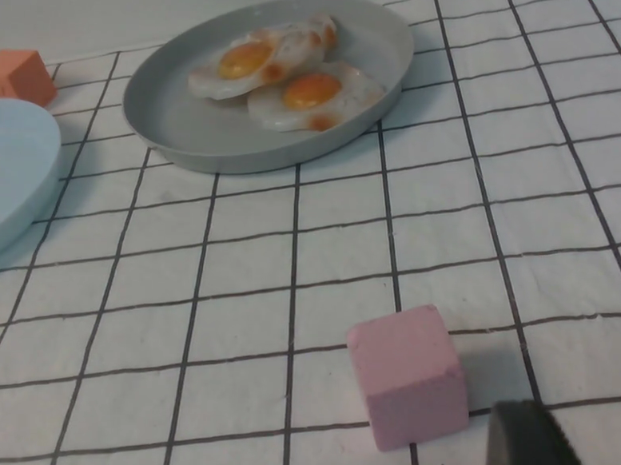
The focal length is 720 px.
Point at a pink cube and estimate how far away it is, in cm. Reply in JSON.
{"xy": [408, 367], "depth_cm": 24.9}
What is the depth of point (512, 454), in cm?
9.5
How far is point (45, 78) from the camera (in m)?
0.52
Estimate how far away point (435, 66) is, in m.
0.45
